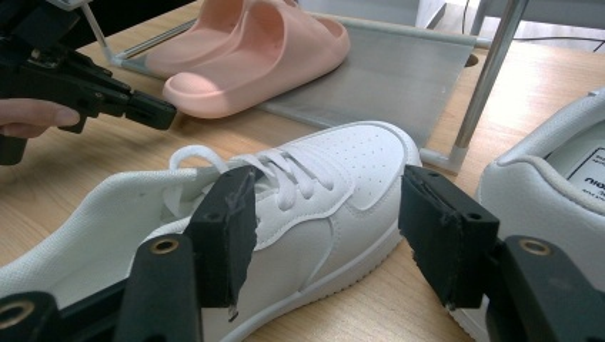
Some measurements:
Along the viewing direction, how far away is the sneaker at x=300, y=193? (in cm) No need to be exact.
15
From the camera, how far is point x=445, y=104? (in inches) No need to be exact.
13
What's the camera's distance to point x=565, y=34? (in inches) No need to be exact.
66
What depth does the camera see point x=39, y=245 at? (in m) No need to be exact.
0.14
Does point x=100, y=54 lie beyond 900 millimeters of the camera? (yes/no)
no
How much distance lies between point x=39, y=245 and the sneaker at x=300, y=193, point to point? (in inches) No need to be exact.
5
